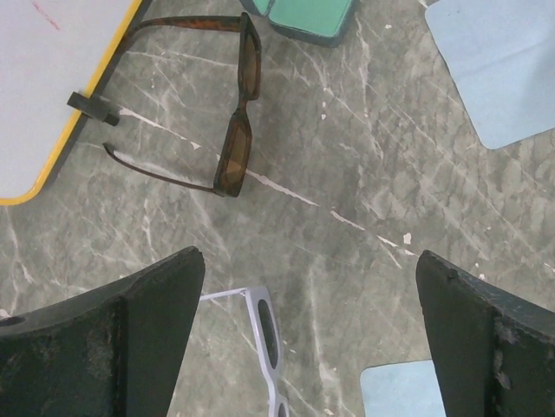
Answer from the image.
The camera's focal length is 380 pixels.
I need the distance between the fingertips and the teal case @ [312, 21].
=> 23.9 centimeters
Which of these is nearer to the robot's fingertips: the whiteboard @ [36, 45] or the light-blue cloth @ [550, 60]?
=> the light-blue cloth
